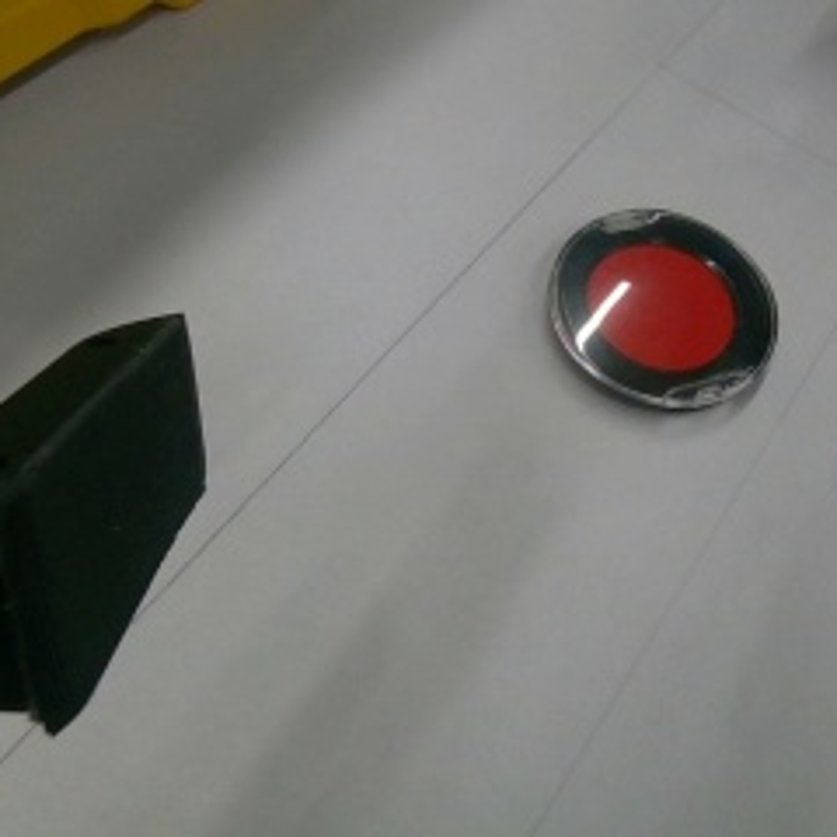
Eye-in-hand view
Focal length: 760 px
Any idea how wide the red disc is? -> About 40 mm.
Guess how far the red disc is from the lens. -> About 200 mm.
